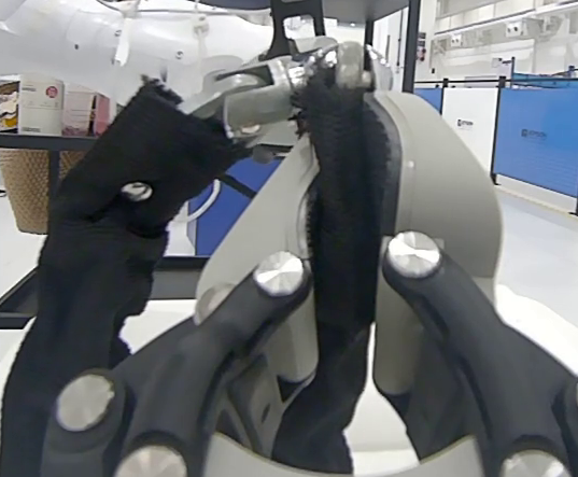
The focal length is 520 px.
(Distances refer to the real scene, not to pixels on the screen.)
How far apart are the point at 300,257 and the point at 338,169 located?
0.070 feet

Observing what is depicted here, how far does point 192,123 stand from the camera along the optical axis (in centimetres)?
12.9

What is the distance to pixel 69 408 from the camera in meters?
0.079

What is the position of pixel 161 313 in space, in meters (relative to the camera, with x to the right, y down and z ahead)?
(-0.140, 0.079, 0.597)

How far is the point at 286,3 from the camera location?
307 mm

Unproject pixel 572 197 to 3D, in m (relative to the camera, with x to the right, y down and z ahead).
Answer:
(2.060, -0.257, 3.635)

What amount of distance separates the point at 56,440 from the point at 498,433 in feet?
0.188

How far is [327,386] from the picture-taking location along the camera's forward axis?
0.125 metres

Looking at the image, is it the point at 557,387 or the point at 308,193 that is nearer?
the point at 557,387

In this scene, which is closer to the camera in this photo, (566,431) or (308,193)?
(566,431)

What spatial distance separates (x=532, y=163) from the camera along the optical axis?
394.1cm

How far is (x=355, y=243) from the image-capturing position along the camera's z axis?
4.36 inches

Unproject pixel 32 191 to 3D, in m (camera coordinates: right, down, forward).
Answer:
(-0.640, -0.118, 1.352)

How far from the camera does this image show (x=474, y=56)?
4.982m

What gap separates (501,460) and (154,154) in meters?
0.103

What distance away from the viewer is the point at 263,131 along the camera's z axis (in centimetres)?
13.0

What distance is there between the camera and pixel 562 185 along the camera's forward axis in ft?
12.067

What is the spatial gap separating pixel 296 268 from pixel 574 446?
48mm

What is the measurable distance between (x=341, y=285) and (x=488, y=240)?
35 millimetres

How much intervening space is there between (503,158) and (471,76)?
124.0 cm
